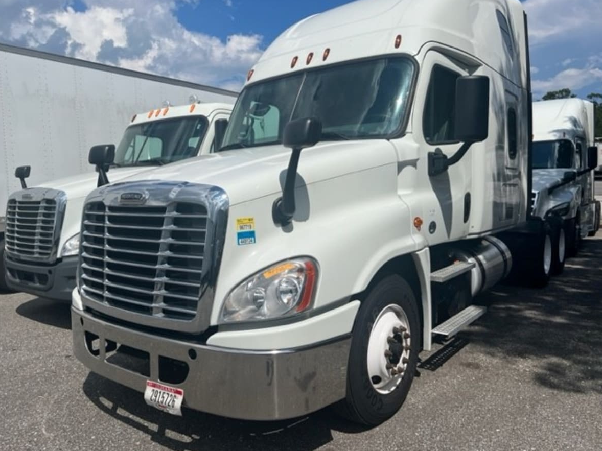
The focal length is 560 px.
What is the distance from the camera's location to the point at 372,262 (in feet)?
11.6

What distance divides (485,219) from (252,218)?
311 centimetres

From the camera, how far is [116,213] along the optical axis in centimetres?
355

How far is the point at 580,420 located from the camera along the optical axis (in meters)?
3.88

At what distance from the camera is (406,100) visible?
14.0 feet

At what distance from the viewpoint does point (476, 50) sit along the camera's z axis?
5.30 meters

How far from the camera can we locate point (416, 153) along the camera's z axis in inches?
168

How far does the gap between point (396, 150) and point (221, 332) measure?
6.23 feet

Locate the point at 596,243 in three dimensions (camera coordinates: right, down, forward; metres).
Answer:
(6.90, 0.42, 13.06)

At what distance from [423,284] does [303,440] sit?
1426mm

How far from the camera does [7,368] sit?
5.06 metres

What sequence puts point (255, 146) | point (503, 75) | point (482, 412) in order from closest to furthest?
point (482, 412) < point (255, 146) < point (503, 75)

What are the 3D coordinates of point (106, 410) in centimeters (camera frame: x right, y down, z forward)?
(-143, 136, 410)

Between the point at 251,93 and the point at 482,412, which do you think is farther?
the point at 251,93

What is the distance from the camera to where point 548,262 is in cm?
817

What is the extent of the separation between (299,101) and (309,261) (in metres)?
1.99

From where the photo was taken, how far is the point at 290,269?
3116 mm

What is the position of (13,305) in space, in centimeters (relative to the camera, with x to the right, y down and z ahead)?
(-390, 108, 757)

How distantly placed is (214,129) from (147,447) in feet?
16.9

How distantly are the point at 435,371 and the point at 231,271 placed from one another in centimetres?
251

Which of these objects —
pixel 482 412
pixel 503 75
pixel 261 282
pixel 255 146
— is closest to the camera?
pixel 261 282
